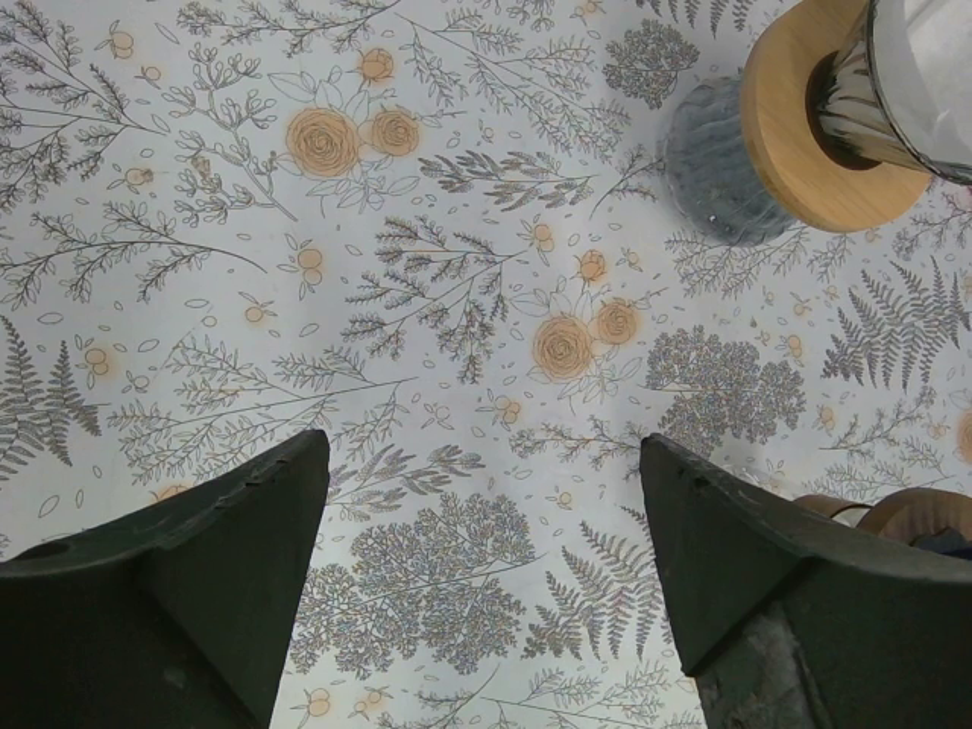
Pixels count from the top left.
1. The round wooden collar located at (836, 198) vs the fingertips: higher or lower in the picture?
Higher.
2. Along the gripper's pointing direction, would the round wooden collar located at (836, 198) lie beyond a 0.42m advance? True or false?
False.
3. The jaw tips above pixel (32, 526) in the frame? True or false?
True.
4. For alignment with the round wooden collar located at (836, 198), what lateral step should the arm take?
6.9in to the right.
